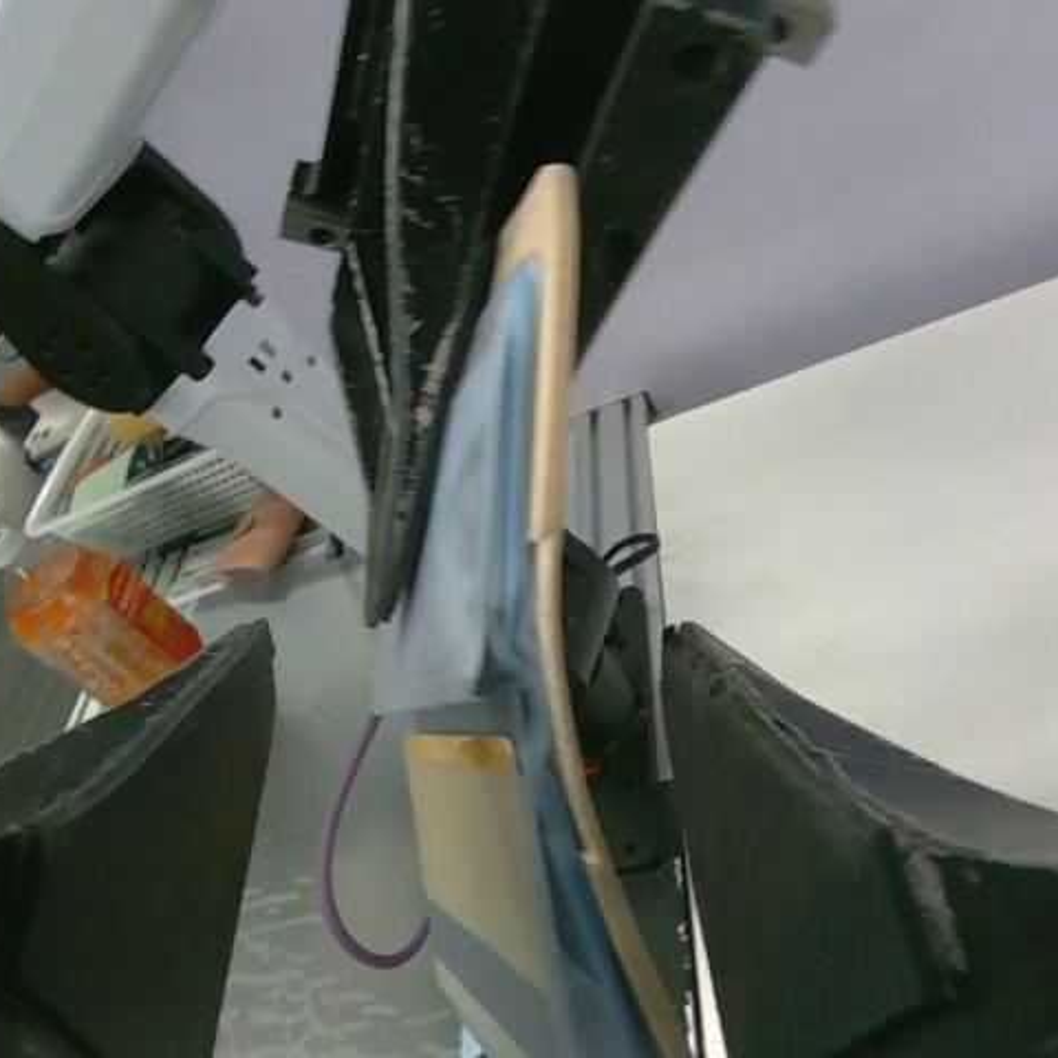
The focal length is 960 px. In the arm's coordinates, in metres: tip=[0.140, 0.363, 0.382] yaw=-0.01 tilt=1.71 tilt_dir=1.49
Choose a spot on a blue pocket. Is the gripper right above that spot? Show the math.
Blue pocket: at (461, 596)
Spot straight below the gripper: (465, 639)
Gap right in the picture ≈ 0.001 m
Gap up in the picture ≈ 0.006 m
Picture right, in the arm's axes = (cos(yaw), sin(yaw)) = (cos(-0.01), sin(-0.01)) = (1.000, -0.010)
Picture up, in the arm's axes = (-sin(yaw), cos(yaw)) = (0.010, 1.000)
Move = gap right * picture right + gap up * picture up = 0.001 * (1.000, -0.010) + 0.006 * (0.010, 1.000) = (0.001, 0.006) m
Target = tip + move = (0.140, 0.363) + (0.001, 0.006) = (0.141, 0.369) m
Distance to move = sqrt(0.001^2 + 0.006^2) = 0.006 m
Lined up (within 0.02 m)? 0.006 < 0.02, so yes
